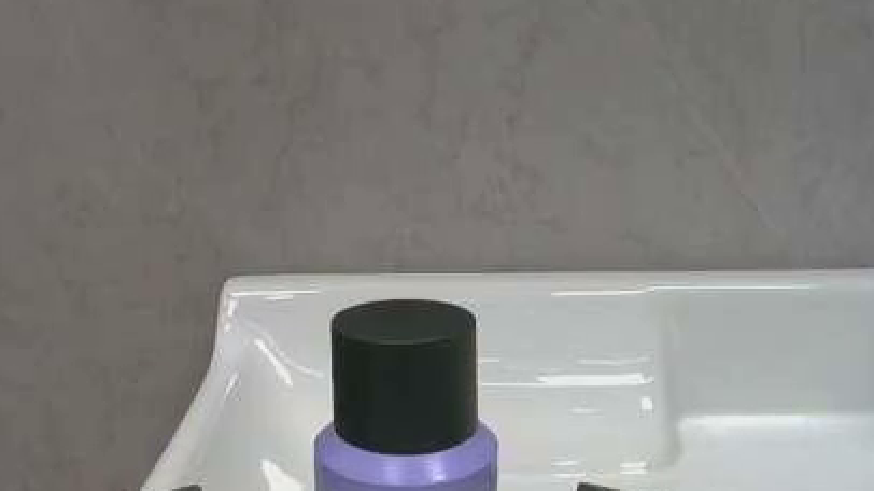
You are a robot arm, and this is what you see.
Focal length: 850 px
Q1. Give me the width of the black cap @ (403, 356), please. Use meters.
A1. 0.033

